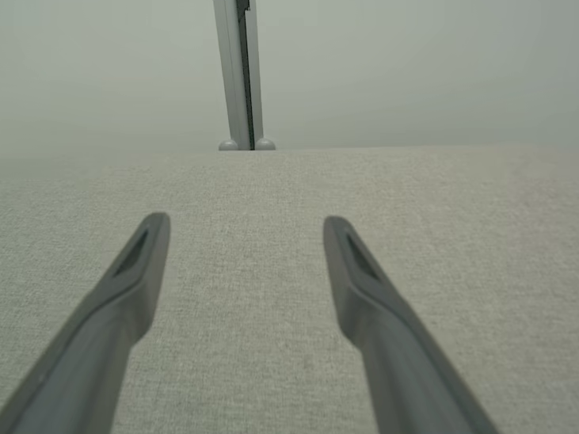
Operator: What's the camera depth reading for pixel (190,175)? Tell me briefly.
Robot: The z-distance from the camera to pixel (190,175) is 38.0 centimetres.
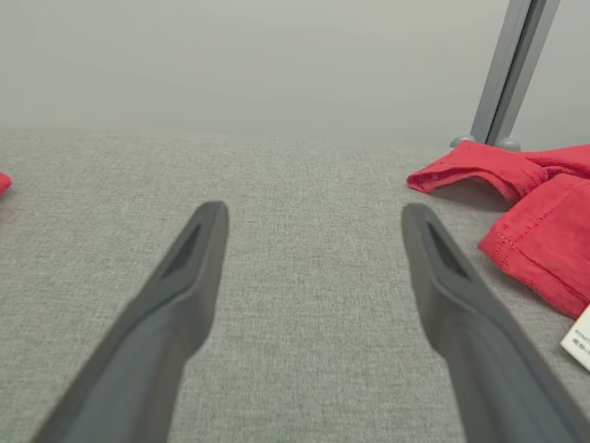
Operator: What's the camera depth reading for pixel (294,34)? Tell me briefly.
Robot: The z-distance from the camera to pixel (294,34) is 59.6 centimetres.
